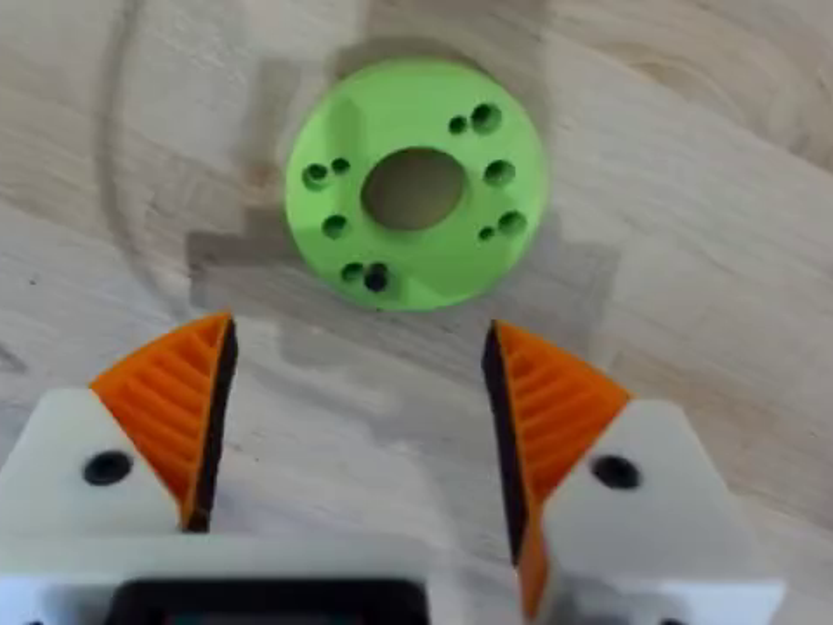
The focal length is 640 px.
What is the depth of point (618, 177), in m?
0.23
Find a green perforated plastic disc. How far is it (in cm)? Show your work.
Pixel: (413, 103)
Opposite edges: (287, 184), (547, 184)
Apparent size = 547 - 287 = 260 px
Real size ~ 8.8 cm
Depth = focal length * real size / apparent size = 640 * 8.8 / 260 = 21.7 cm
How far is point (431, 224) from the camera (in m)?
0.24
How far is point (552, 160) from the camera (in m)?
0.23
